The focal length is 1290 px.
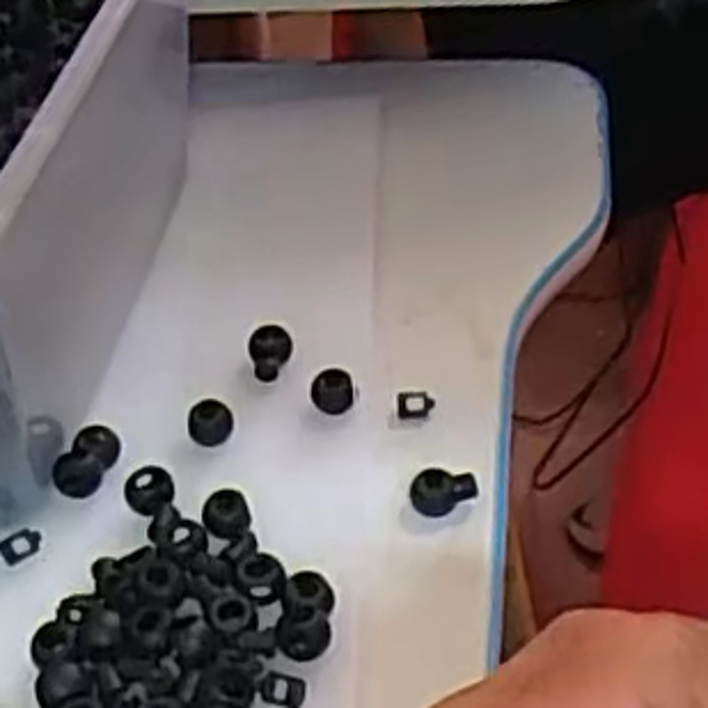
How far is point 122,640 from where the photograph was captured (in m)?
0.412

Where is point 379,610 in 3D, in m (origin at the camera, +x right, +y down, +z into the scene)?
(0.008, 0.086, 0.428)

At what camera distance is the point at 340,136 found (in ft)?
2.142

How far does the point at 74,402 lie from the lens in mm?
489

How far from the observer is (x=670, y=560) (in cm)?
115.6

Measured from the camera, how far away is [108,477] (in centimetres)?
47.8

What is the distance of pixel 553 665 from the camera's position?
0.854 ft

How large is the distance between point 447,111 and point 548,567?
27.89 inches

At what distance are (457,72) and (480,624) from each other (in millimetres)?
378

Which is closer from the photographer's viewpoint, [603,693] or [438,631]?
[603,693]

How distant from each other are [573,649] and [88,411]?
0.277 m

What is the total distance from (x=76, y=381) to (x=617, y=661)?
291 millimetres

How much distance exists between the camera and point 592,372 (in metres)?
1.369

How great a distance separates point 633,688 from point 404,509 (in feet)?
0.753

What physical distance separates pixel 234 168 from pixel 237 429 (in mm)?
176

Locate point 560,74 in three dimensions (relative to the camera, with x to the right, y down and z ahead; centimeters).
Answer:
(11.0, -14.9, 69.3)

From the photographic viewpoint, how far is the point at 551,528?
127.7cm

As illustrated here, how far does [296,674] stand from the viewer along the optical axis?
1.326 feet

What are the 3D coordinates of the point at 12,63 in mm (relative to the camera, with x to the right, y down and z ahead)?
(-152, -130, 576)
